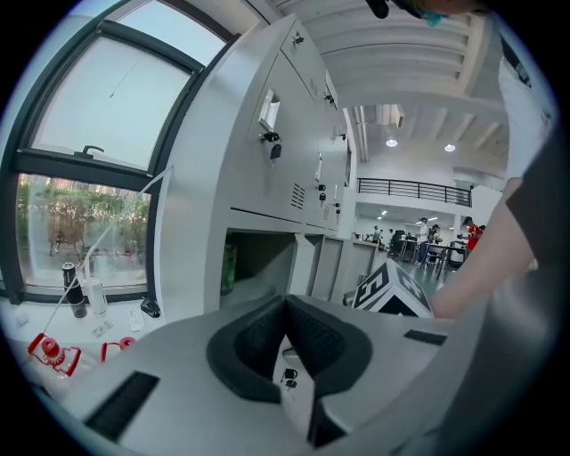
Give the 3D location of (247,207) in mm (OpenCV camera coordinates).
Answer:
(-63, -33, 224)

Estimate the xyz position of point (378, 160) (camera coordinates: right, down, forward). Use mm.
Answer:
(4453, -3060, 5151)

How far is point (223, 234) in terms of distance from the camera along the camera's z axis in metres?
0.194

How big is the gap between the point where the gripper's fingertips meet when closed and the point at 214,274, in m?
0.139

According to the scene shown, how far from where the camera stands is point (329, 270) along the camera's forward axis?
2.049ft

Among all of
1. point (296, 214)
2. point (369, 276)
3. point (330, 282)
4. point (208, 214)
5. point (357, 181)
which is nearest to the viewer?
point (369, 276)

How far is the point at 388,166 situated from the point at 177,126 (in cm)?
730.6

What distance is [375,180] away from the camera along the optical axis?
5.441 meters

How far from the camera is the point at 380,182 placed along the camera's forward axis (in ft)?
17.477

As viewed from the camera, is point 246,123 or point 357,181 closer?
point 246,123

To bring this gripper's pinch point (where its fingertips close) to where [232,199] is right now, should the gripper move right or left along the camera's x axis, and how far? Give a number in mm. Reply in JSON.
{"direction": "left", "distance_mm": 87}

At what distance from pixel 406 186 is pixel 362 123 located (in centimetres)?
346.5

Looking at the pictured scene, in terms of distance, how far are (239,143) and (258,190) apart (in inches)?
3.42

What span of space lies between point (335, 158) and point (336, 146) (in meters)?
0.072

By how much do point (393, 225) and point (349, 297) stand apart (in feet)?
23.295

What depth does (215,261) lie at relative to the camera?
0.187 meters

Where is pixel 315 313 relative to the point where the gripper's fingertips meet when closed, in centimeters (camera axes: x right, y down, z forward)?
(1.0, -0.3, -4.2)

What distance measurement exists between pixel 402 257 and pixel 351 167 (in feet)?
13.858

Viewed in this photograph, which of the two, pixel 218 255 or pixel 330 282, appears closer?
pixel 218 255

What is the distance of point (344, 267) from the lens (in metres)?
0.582

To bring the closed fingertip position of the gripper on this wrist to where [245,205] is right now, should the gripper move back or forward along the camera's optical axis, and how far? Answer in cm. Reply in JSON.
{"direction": "forward", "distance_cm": 11.1}

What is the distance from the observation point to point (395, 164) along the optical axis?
4.729m

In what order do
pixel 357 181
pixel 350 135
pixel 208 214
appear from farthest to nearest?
1. pixel 357 181
2. pixel 350 135
3. pixel 208 214

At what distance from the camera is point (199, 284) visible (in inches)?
7.08

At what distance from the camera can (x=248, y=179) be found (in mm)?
218

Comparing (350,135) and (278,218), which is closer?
(278,218)

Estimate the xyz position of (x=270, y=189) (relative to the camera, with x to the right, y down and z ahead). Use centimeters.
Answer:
(-2.7, -7.5, 26.7)
